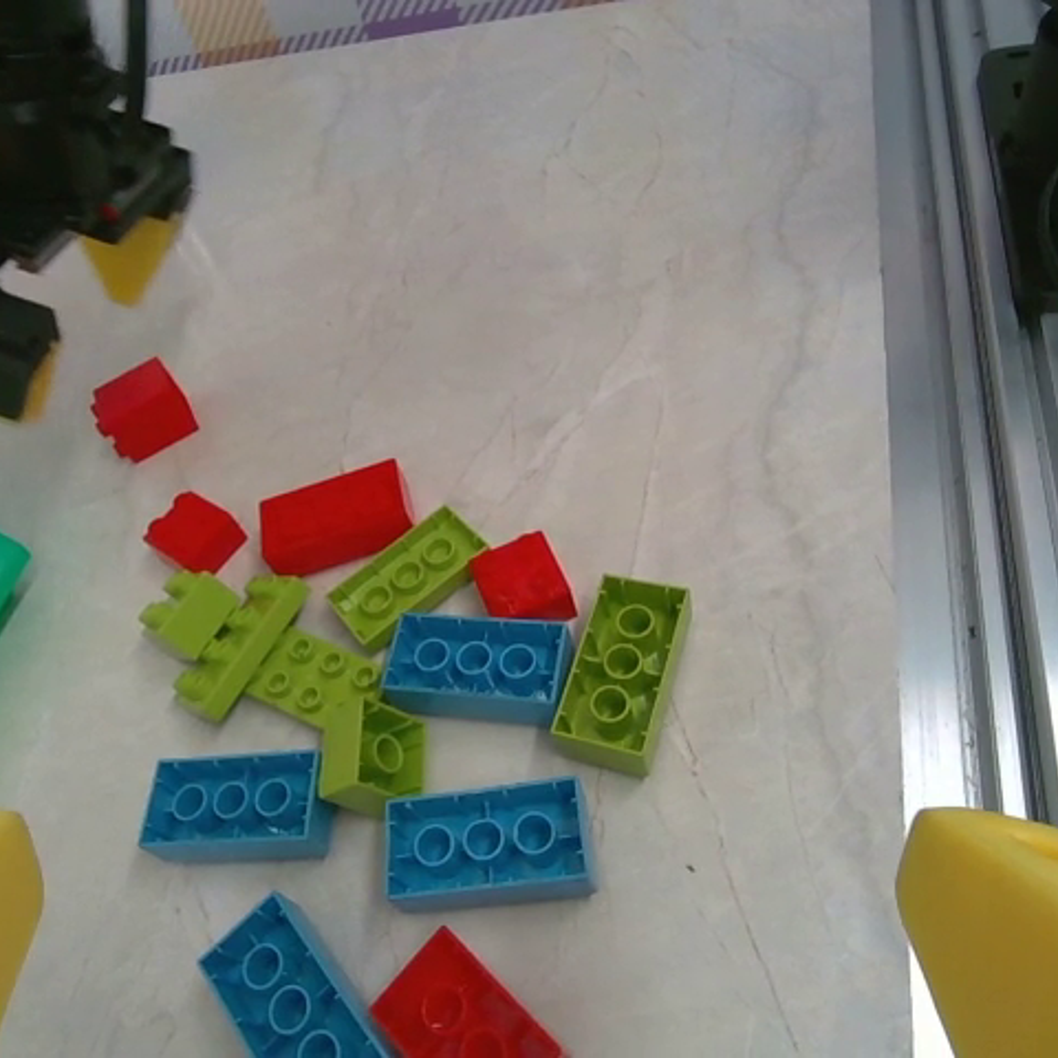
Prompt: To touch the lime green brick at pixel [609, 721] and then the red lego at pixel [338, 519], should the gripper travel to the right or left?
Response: Left.

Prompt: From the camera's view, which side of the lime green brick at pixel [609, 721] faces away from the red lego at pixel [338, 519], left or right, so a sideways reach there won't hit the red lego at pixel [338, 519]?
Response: Right.

